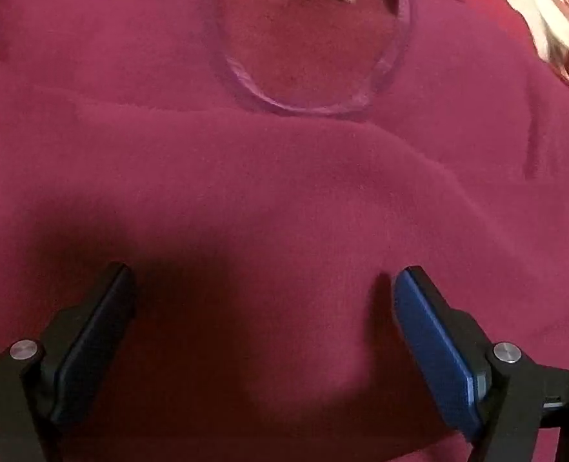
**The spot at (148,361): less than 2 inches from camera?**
nope

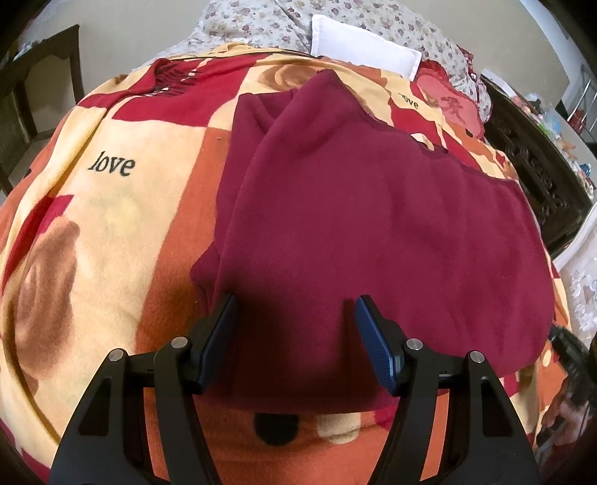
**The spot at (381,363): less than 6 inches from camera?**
yep

